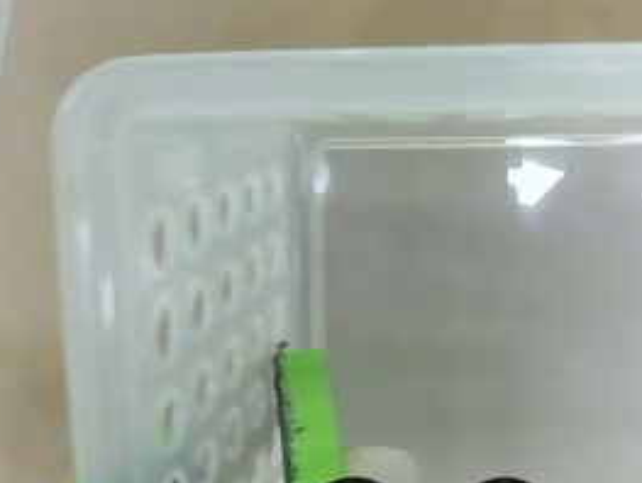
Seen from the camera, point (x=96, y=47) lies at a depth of 173 millimetres.
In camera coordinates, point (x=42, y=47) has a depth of 174 millimetres.
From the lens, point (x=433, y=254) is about 179 millimetres away.
